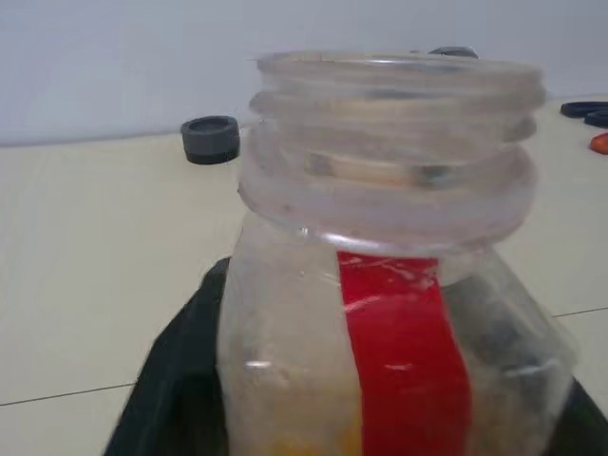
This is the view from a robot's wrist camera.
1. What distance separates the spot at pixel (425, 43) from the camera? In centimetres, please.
45.4
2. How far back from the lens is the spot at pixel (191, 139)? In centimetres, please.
39.3
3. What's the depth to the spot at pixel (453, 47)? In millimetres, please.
459
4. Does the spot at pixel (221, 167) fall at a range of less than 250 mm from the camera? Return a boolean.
false
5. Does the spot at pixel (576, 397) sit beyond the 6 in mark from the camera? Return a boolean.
false
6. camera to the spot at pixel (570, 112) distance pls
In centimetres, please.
47.4
